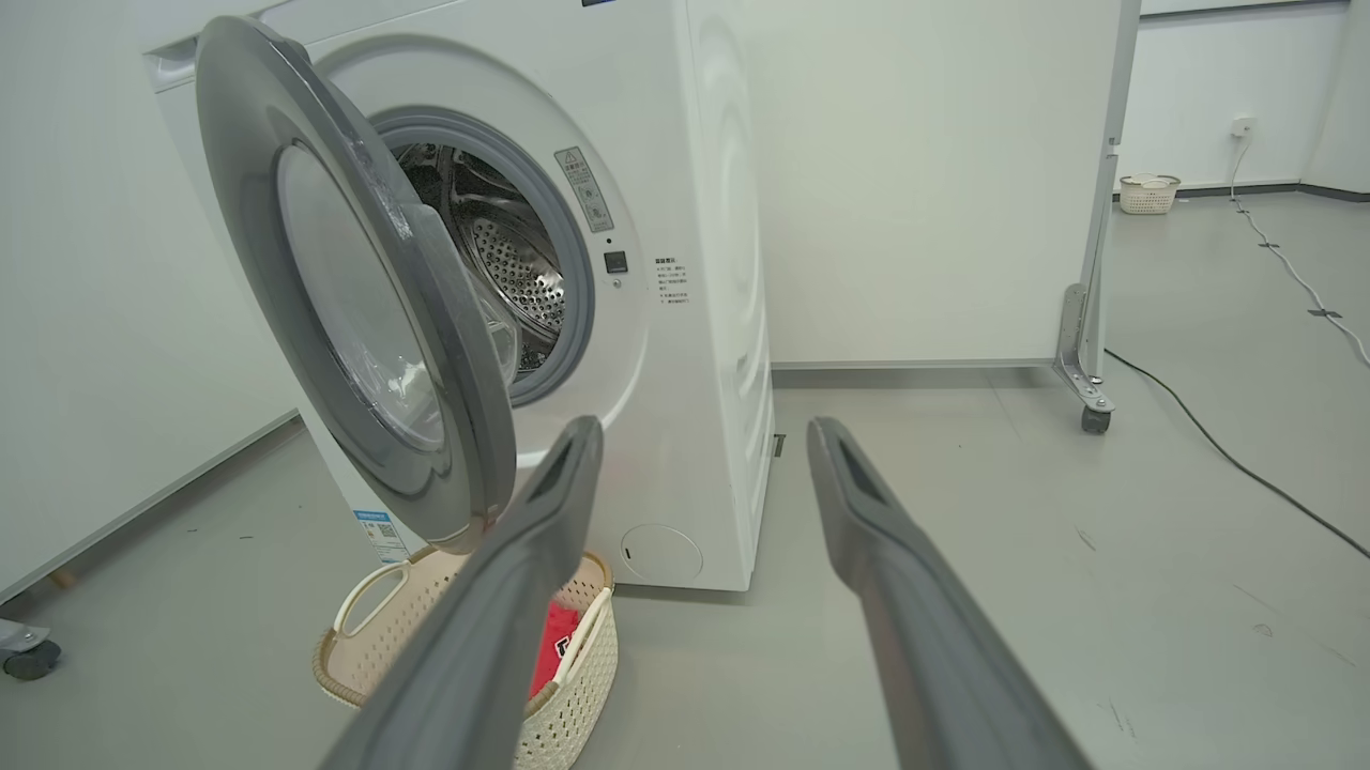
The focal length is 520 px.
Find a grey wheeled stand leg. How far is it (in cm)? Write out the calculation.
Position in the image: (1096, 415)
Edge pixels: (1064, 304), (1094, 433)
Span in pixels = √((1094 - 1064)² + (433 - 304)²) = 132 px
True span ≈ 26.1 cm
Distance = focal length × true span / span in pixels = 520 × 26.1 / 132 = 102.8 cm
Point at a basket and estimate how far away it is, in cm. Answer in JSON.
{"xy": [354, 653], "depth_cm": 58.7}
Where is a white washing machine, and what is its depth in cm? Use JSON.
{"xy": [553, 108], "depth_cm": 47.4}
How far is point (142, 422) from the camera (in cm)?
108.4
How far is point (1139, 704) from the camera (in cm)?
51.9
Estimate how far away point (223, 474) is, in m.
1.371
